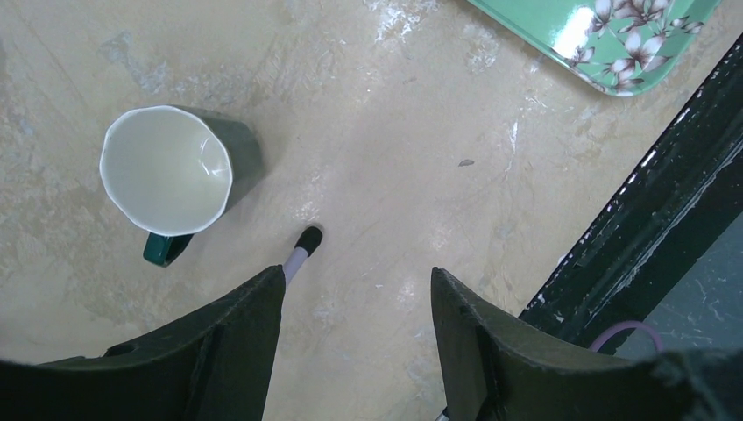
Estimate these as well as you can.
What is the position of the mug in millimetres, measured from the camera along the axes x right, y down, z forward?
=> [-141, -39, 245]
